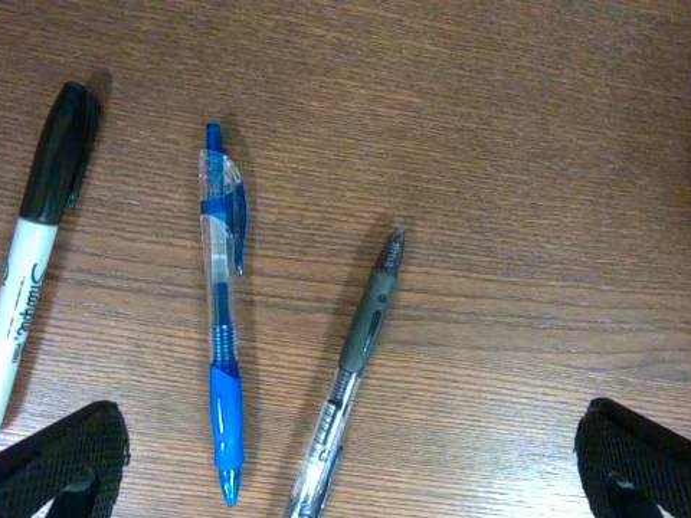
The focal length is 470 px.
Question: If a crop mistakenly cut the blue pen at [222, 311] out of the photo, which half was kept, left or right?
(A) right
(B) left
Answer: A

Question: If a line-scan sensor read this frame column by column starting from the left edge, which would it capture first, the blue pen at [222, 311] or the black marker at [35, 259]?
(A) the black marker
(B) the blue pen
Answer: A

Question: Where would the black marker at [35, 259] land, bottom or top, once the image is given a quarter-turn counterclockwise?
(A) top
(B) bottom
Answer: B

